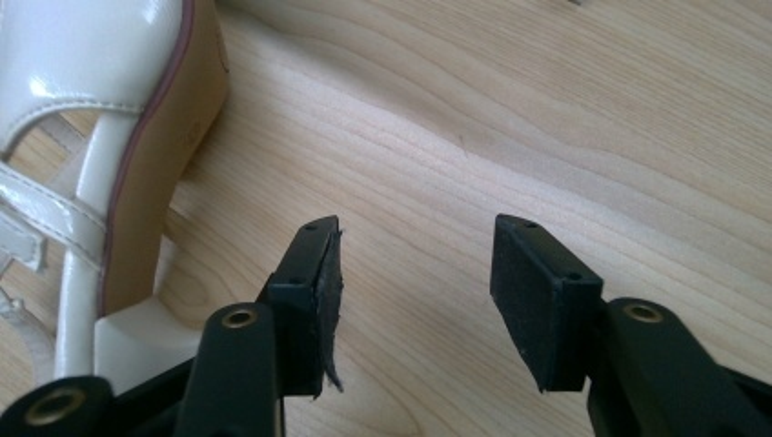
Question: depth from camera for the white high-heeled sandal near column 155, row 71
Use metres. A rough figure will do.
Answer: 0.10 meters from the camera.

